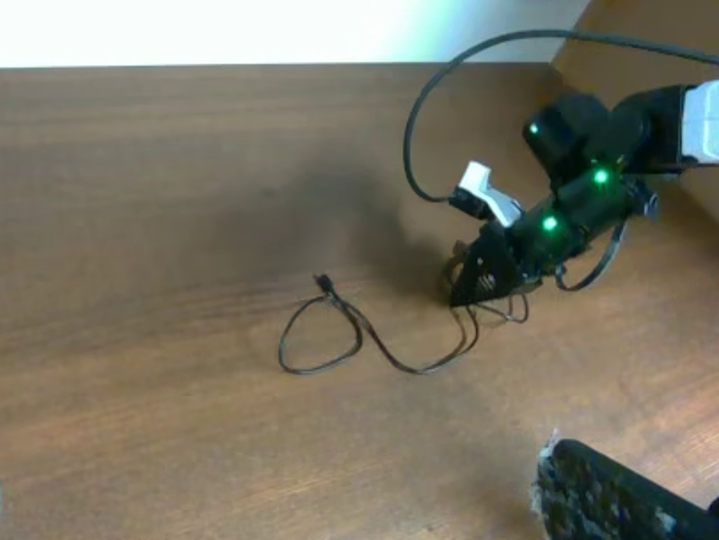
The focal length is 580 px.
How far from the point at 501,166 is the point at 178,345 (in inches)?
22.33

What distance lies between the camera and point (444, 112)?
92.2 cm

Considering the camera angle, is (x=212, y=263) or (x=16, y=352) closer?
(x=16, y=352)

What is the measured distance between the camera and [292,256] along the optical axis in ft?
2.034

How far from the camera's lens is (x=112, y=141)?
63.5cm

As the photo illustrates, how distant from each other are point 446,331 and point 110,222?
0.369 metres

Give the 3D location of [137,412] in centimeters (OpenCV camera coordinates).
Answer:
(-18.2, 11.7, 45.3)

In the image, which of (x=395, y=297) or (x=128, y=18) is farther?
(x=128, y=18)

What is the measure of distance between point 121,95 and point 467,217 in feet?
1.542

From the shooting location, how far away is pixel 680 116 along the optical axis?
456 millimetres

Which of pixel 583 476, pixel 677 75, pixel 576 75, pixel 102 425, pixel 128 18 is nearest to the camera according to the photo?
pixel 583 476

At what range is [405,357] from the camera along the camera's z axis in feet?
1.935

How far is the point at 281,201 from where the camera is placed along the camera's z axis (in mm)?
669

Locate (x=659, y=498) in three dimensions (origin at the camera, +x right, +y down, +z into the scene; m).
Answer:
(0.038, 0.029, 0.080)

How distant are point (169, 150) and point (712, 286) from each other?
749mm

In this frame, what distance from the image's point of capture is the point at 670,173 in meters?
0.483

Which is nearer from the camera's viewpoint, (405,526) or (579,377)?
(405,526)

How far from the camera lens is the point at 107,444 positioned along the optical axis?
0.429m

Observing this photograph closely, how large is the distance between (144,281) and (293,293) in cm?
15.0

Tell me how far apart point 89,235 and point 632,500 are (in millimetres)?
558

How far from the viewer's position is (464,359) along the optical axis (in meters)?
0.615

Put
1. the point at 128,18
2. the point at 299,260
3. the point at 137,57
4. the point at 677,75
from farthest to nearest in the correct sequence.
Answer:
the point at 677,75 → the point at 137,57 → the point at 128,18 → the point at 299,260

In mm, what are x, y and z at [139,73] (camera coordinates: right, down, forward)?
(-293, -262, 731)
